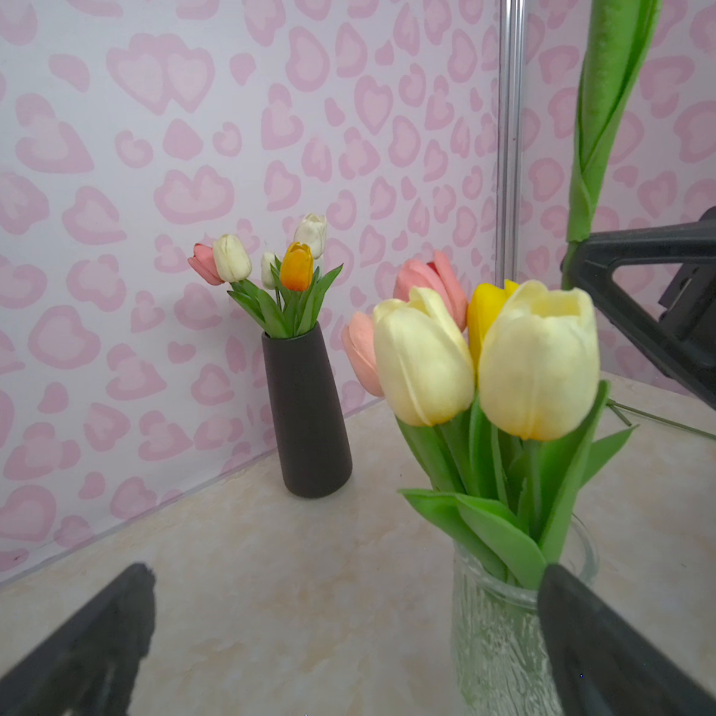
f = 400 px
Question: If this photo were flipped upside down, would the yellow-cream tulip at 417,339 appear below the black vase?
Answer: yes

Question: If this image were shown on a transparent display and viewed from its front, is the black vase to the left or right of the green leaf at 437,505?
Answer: left

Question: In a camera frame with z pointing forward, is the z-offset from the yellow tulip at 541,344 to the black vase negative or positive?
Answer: positive

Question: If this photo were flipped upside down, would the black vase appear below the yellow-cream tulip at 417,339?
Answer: no

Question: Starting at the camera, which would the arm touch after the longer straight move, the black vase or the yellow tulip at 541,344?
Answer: the black vase

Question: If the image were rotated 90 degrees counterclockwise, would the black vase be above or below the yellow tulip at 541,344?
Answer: below

